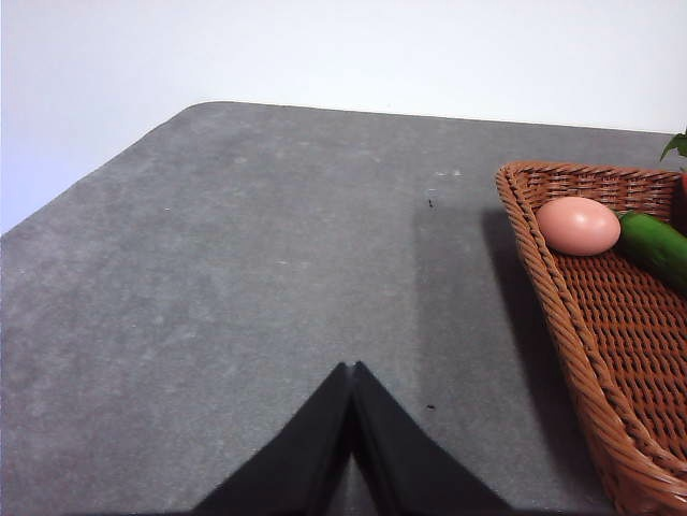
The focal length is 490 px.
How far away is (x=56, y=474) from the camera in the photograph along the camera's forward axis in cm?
22.5

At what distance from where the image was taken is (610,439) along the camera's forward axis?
0.589 feet

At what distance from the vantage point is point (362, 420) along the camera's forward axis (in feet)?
0.32

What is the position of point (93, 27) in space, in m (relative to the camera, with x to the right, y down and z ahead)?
(-0.360, -0.323, 0.684)

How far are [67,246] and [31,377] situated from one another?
14.2 centimetres

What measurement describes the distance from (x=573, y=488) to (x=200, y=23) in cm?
68.6

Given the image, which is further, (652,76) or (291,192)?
(652,76)

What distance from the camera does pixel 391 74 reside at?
67.8 centimetres

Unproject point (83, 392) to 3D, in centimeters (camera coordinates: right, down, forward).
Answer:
(-14.5, 7.3, 26.6)

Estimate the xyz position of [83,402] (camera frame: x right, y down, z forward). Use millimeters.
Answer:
(-142, 76, 260)

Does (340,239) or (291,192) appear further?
(291,192)

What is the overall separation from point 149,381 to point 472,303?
0.699 feet

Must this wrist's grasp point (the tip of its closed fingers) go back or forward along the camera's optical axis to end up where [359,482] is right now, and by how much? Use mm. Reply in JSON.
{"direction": "forward", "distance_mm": 105}

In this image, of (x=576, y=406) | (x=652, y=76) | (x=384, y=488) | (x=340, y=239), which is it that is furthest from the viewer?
(x=652, y=76)

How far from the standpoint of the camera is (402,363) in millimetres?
292

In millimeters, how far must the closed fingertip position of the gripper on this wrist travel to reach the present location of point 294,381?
164

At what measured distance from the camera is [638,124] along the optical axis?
68.6cm

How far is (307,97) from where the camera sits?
0.70 m

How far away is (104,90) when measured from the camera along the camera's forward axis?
729mm

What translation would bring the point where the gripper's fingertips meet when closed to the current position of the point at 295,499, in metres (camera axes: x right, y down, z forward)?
(-0.009, 0.004, -0.054)

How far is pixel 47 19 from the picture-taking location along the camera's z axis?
0.68 metres

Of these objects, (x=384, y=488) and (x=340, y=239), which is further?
(x=340, y=239)

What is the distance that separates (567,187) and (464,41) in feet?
1.11

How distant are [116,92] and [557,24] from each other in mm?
625

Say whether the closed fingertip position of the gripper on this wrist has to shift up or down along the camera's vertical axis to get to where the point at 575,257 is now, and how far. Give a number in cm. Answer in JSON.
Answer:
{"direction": "up", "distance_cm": 3.1}

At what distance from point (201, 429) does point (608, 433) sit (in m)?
0.18

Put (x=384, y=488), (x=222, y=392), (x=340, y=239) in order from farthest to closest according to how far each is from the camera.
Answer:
(x=340, y=239), (x=222, y=392), (x=384, y=488)
